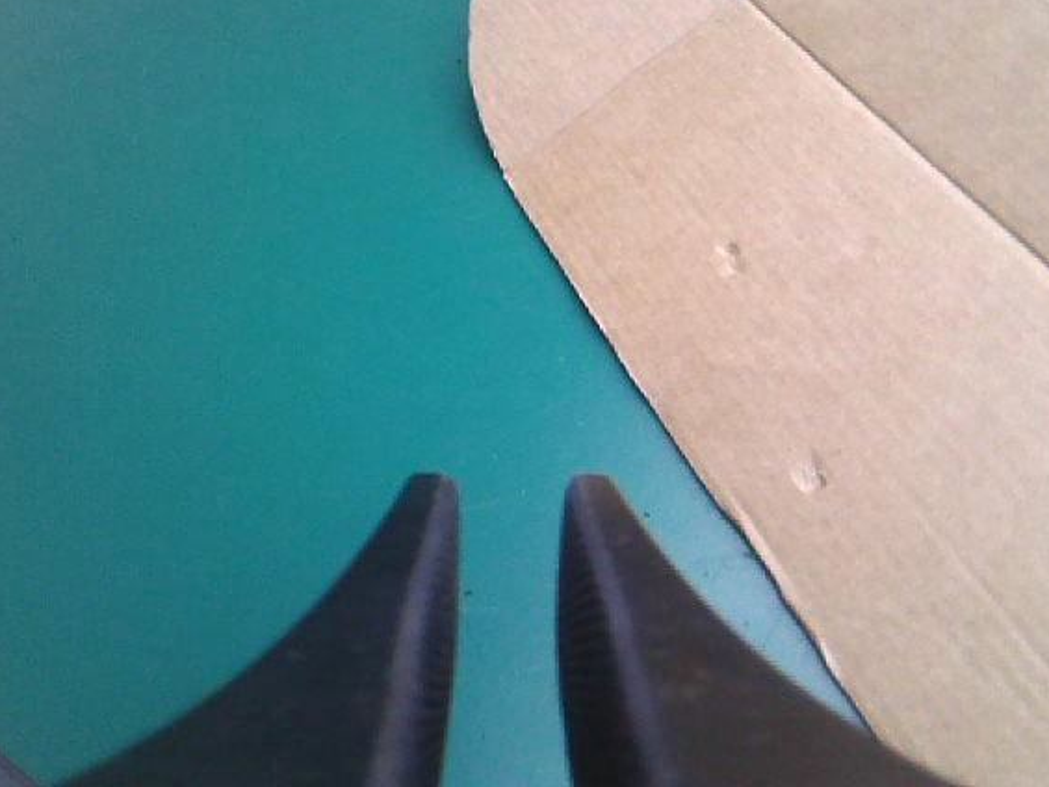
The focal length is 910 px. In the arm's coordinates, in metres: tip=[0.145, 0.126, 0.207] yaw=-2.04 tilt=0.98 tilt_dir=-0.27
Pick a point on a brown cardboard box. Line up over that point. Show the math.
Brown cardboard box: at (871, 286)
Going straight down, the gripper lands at: (643, 711)
Error right in the image ~ 0.074 m
Error up in the image ~ 0.107 m
Image right, in the arm's axes = (cos(yaw), sin(yaw)) = (cos(-2.04), sin(-2.04)) = (-0.452, -0.892)
Image up, in the arm's axes = (-sin(yaw), cos(yaw)) = (0.892, -0.452)
Move = error right * image right + error up * image up = 0.074 * (-0.452, -0.892) + 0.107 * (0.892, -0.452) = (0.062, -0.114) m
Goal = tip + move = (0.145, 0.126) + (0.062, -0.114) = (0.207, 0.012) m
Distance to move = sqrt(0.062**2 + (-0.114)**2) = 0.130 m
Lined up before the move (within 0.02 m)? 0.130 >= 0.02, so no
